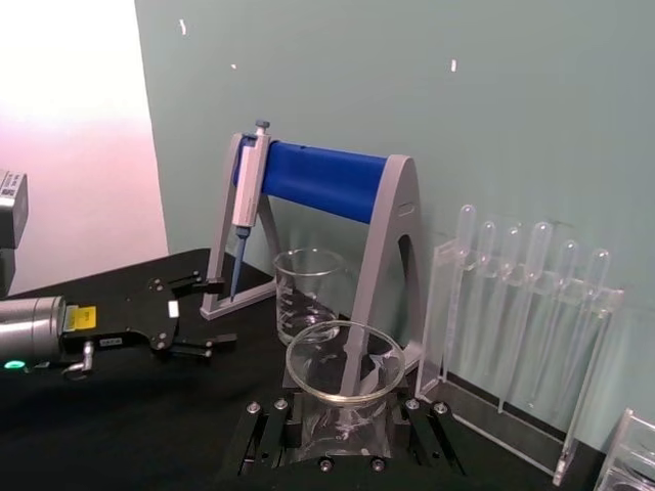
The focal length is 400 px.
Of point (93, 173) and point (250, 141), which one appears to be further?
point (93, 173)

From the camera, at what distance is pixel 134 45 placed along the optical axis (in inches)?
35.84

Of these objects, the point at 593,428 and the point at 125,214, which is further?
the point at 125,214

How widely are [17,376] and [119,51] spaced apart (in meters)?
0.726

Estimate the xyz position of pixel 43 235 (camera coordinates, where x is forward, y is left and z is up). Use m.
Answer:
(0.902, 0.636, 0.022)

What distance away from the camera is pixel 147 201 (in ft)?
3.390

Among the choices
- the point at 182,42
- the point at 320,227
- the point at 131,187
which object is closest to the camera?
the point at 320,227

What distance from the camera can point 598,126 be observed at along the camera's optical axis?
0.337m

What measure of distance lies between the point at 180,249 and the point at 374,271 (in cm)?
78.0

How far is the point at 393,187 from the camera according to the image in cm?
38.4

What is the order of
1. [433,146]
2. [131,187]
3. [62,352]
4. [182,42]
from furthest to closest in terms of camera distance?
[131,187] → [182,42] → [433,146] → [62,352]

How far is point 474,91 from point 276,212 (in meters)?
0.385

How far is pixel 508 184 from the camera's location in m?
0.405

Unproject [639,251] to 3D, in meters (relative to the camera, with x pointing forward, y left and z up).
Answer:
(0.337, -0.265, -0.005)

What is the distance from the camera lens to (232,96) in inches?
28.07

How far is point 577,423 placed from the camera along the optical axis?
405 millimetres

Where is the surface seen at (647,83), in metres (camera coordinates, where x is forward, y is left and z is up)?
(0.308, -0.249, 0.125)

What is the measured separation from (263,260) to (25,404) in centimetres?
42.5

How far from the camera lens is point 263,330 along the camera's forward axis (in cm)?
59.0

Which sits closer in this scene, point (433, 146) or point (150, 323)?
point (150, 323)

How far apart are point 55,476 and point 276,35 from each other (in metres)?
0.598

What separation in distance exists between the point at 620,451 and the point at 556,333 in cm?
11.2

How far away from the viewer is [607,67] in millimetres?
323
